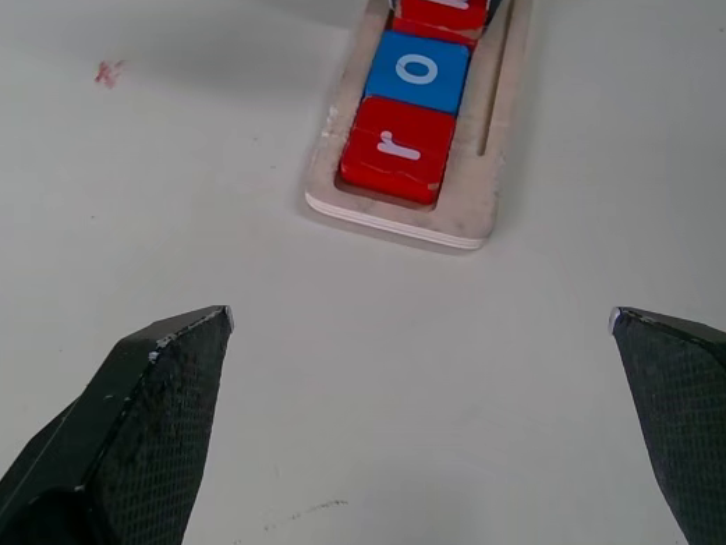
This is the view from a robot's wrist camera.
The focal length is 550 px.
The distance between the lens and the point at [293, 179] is 0.172 m.
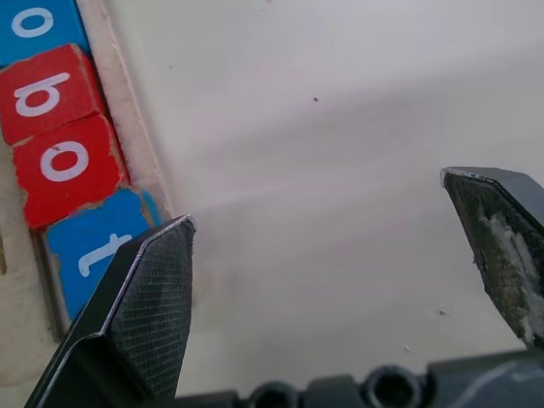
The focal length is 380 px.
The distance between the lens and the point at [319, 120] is 0.135 m.
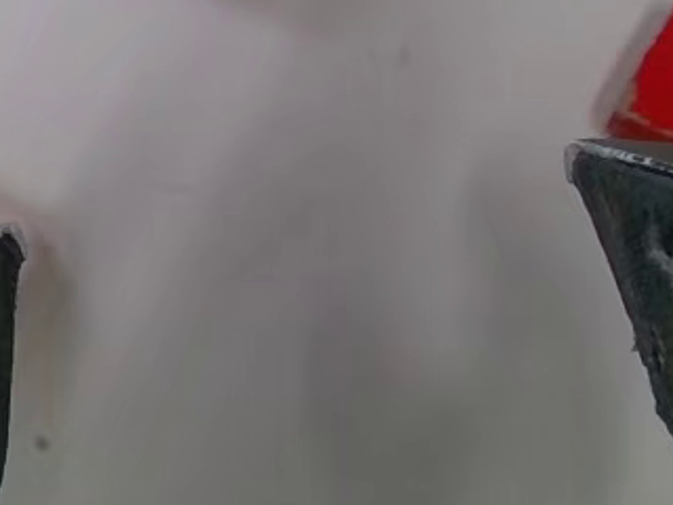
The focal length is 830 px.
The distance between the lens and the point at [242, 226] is 0.141 m.
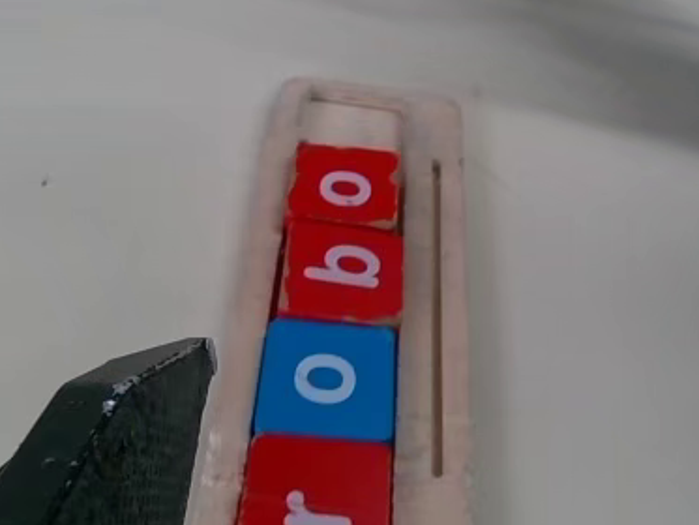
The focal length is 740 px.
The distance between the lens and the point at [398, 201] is 0.213 m.
